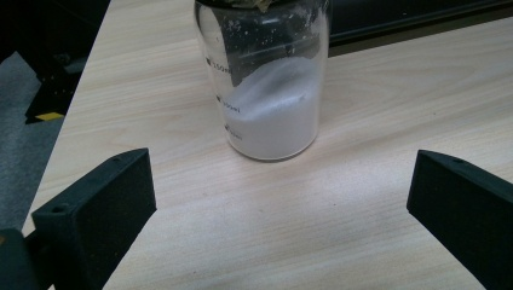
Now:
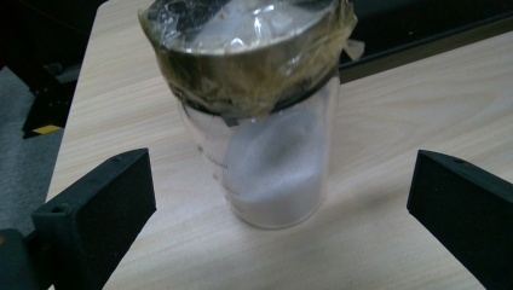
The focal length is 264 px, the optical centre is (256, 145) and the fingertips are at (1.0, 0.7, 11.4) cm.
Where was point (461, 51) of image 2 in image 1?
[449, 34]
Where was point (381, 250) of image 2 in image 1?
[363, 181]
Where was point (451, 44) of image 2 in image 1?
[441, 28]
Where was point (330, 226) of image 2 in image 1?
[319, 162]
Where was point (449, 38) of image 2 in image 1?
[439, 20]
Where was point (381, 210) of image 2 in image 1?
[366, 151]
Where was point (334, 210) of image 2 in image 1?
[323, 150]
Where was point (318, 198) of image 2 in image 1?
[310, 137]
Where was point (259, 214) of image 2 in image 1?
[255, 142]
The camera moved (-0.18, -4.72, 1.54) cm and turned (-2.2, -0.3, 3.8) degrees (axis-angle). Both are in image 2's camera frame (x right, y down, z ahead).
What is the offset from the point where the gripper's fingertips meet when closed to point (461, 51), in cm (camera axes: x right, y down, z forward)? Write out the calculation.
In image 1: (449, 34)
Lens distortion: small
With the camera's turn undone = (449, 34) rotated by (2.2, 0.3, -3.8) degrees = (446, 8)
Disparity in y = 8 - 51 = -43 px
Pixels from centre = 8 - 145 = -137 px
Depth = (focal length * move down - pixels from centre * move ahead) / disparity = (264 * (-4.72) - (-137) * 1.54) / (-43) = (-1246.08 - (-210.98)) / (-43) = -1035.1 / (-43) = 24.1 cm
Right of the camera ~ 18.9 cm
Down from the camera ~ -8.7 cm
From the fingertips = (right, down, depth) - fingertips = (18.9, -8.7, 24.1) - (1.0, 0.7, 11.4) = (17.9, -9.4, 12.7) cm
Would the fingertips close on that exact spot? no
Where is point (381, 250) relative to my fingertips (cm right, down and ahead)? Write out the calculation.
In image 1: (363, 181)
Lens distortion: small
With the camera's turn undone = (363, 181) rotated by (2.2, 0.3, -3.8) degrees = (366, 164)
Disparity in y = 164 - 250 = -86 px
Pixels from centre = 164 - 145 = 19 px
Depth = (focal length * move down - pixels from centre * move ahead) / disparity = (264 * (-4.72) - 19 * 1.54) / (-86) = (-1246.08 - 29.26) / (-86) = -1275.34 / (-86) = 14.8 cm
Right of the camera = (x - centre x) * depth / focal length = (381 - 256) * 14.8 / 264 = 7.0 cm
Down from the camera = (y - centre y) * depth / focal length = (250 - 145) * 14.8 / 264 = 5.9 cm
From the fingertips = (right, down, depth) - fingertips = (7.0, 5.9, 14.8) - (1.0, 0.7, 11.4) = (6.0, 5.2, 3.4) cm
Would the fingertips close on that exact spot? no
